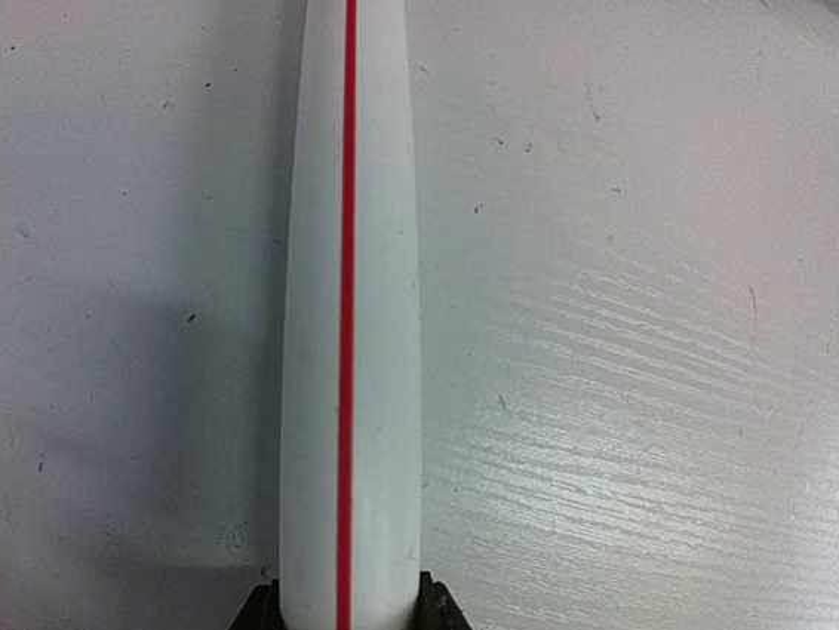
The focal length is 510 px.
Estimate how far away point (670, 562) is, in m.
0.094
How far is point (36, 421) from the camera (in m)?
0.110
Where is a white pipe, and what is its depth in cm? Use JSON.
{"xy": [378, 593], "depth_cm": 8.6}
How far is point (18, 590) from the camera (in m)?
0.101
